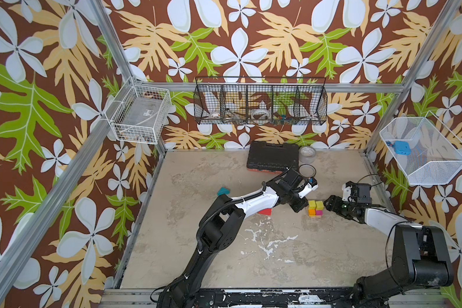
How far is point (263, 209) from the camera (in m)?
0.678
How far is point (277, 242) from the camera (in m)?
0.899
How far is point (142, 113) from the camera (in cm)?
87.5
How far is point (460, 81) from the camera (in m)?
0.704
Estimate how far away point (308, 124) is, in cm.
111.7
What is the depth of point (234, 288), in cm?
79.2
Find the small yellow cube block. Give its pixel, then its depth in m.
(319, 206), 0.928 m
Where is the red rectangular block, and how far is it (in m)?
(268, 211), 0.986 m
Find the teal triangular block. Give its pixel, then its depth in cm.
(222, 190), 103.6 cm
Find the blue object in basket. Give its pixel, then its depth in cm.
(400, 147), 87.3 cm
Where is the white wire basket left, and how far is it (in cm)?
(139, 114), 87.4 cm
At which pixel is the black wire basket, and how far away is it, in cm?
(230, 100), 99.1 cm
